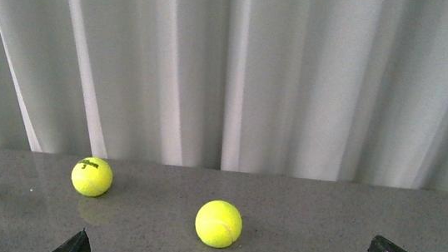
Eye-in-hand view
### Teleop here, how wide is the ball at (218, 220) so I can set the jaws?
6.6 centimeters

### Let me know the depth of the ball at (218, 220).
45.4 centimeters

